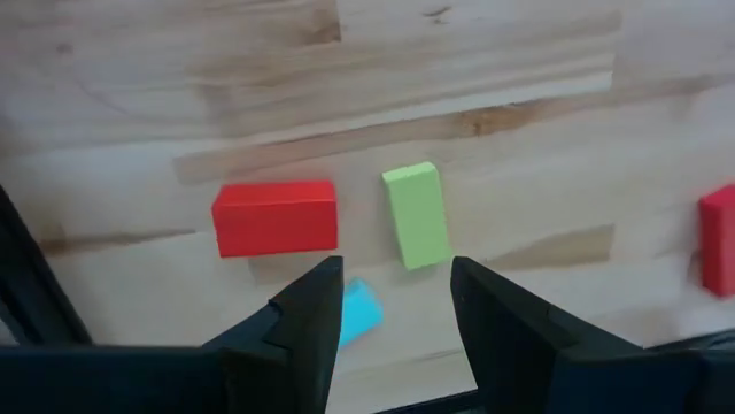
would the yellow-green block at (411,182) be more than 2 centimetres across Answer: Yep
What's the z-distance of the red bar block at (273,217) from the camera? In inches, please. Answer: Somewhere near 7.3 inches.
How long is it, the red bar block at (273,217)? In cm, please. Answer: 5.9 centimetres end to end.
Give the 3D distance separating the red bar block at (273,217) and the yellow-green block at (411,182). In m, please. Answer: Roughly 0.078 metres in a straight line.
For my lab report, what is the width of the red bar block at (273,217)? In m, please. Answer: That'd be about 0.037 metres.
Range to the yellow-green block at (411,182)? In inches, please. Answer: Maybe 8.3 inches.
